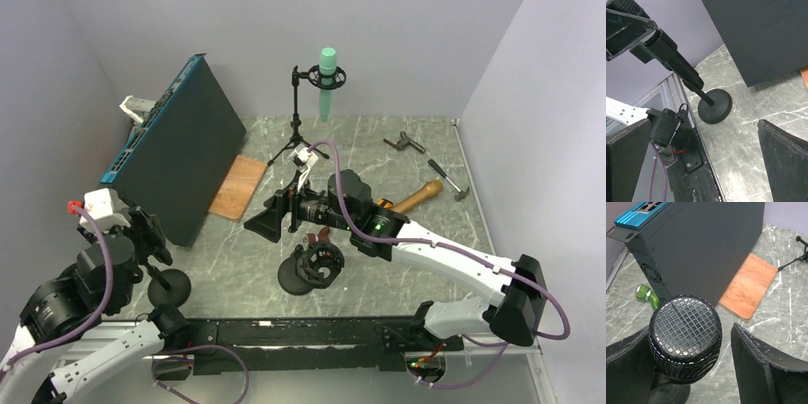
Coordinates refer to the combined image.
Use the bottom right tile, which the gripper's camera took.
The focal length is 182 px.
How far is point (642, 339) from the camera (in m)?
0.102
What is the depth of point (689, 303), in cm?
11.7
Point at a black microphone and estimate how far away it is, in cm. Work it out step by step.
Pixel: (685, 328)
Endpoints: (685, 295), (685, 383)
Span in the image = 383 - 295 = 88 px
True span ≈ 5.5 cm
Distance from the camera = focal length × true span / span in the image = 182 × 5.5 / 88 = 11.4 cm
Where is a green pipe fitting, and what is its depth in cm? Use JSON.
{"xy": [644, 293], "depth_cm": 45.4}
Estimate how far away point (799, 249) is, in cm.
65.4
